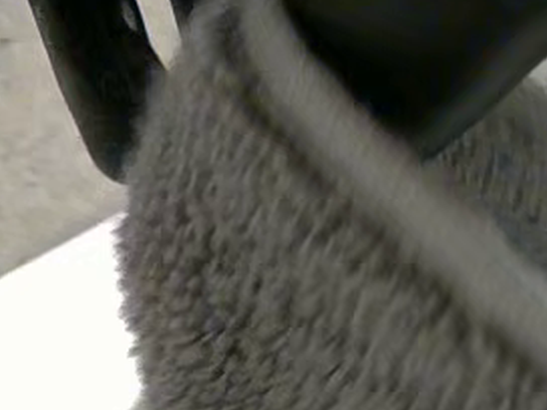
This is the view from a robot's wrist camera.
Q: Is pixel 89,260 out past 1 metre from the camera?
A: No.
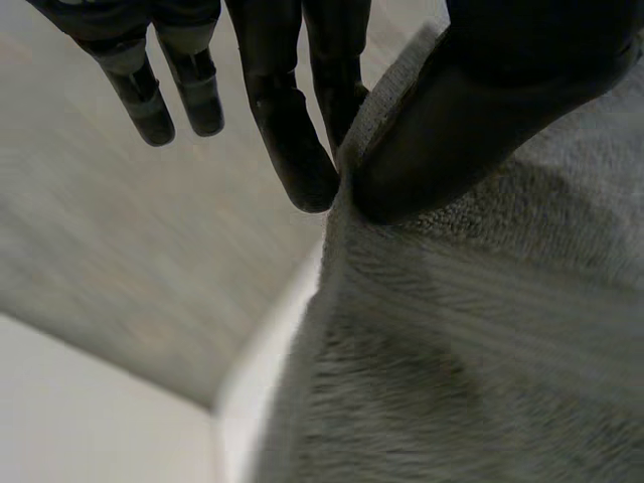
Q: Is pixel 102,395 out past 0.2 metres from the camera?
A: Yes.
